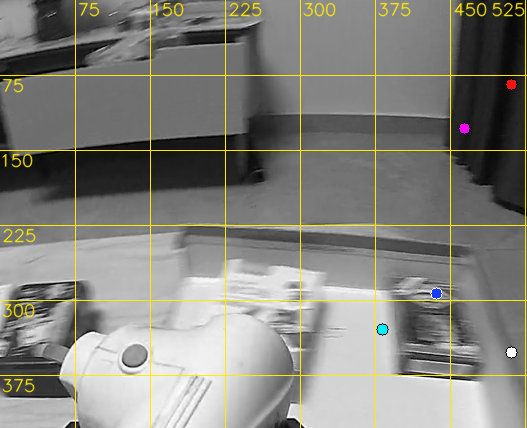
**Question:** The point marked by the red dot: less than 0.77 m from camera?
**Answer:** No

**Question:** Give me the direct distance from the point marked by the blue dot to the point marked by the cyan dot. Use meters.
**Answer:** 0.05 m

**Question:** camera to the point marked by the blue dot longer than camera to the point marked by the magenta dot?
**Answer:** No

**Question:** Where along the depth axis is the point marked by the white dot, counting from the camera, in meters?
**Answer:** 0.28 m

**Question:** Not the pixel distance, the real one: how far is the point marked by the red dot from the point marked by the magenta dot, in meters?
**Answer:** 0.26 m

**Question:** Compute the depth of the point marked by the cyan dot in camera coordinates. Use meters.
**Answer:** 0.36 m

